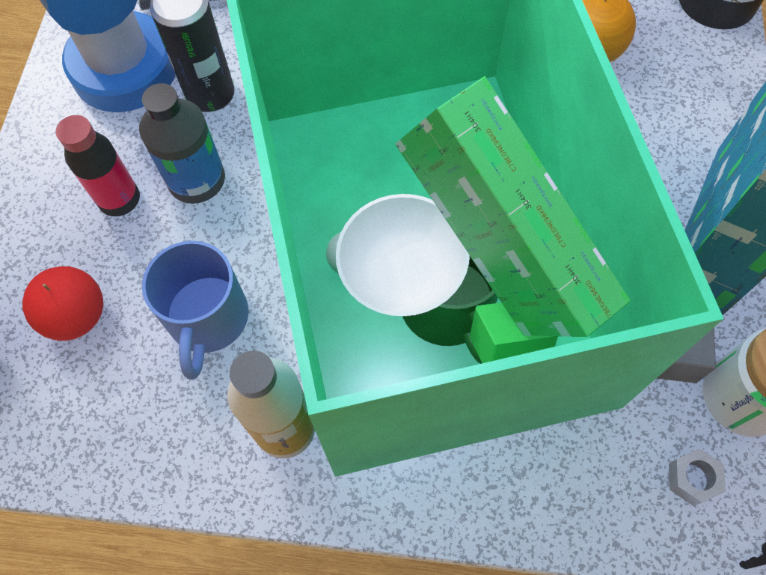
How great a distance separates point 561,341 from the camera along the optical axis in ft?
2.24

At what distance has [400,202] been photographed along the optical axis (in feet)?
2.00

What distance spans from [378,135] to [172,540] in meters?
0.88

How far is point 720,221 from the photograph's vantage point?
56.7cm

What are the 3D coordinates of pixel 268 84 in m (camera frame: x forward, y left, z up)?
(0.733, 0.112, 0.198)

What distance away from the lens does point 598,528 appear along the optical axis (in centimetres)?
62.2

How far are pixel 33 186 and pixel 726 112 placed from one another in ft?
2.36

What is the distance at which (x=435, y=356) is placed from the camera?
26.76 inches

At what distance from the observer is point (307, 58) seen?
711 millimetres

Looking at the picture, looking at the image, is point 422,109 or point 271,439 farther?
point 422,109

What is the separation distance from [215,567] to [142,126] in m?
0.88

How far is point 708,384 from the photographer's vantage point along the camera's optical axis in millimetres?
651

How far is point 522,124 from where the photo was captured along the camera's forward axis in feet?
2.45

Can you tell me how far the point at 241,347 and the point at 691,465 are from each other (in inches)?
16.09

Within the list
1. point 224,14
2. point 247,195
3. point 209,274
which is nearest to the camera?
point 209,274

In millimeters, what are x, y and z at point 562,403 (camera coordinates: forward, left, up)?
(583, -140, -91)

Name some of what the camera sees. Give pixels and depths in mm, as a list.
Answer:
- mug (193, 294): 705 mm
- box (512, 216): 461 mm

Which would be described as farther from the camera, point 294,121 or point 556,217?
point 294,121
